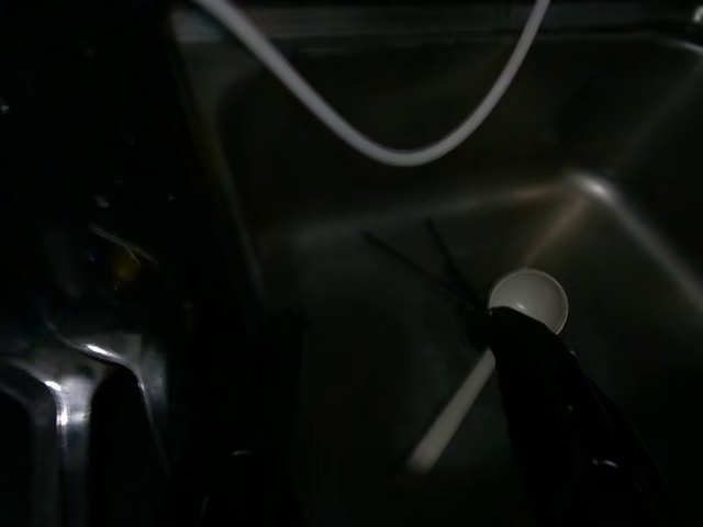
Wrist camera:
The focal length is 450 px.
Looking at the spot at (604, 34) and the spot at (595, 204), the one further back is the spot at (595, 204).
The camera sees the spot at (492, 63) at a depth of 380 mm.
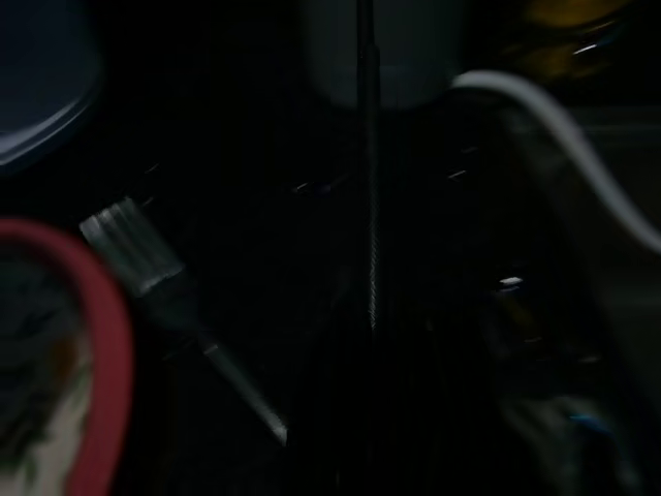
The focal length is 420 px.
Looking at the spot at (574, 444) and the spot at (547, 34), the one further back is the spot at (547, 34).
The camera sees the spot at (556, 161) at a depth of 314 mm.
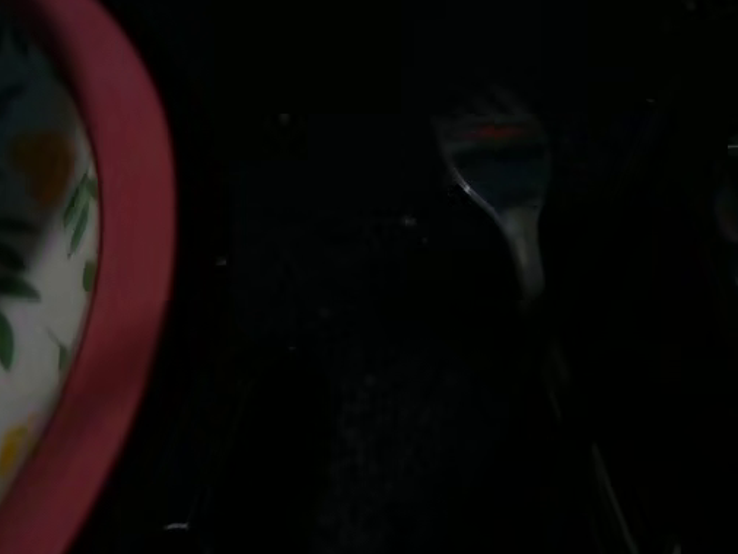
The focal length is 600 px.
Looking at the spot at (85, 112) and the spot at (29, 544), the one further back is the spot at (85, 112).
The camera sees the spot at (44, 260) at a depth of 121 mm.
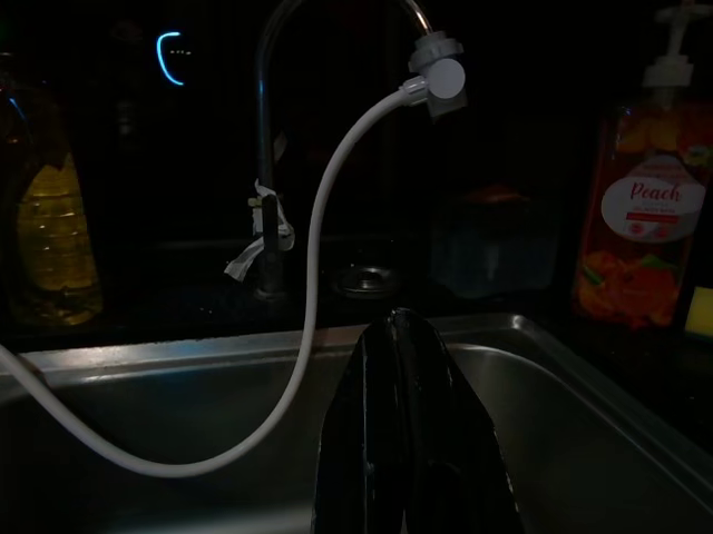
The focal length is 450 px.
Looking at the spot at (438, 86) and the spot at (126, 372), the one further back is the spot at (126, 372).
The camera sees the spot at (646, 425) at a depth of 334 mm.
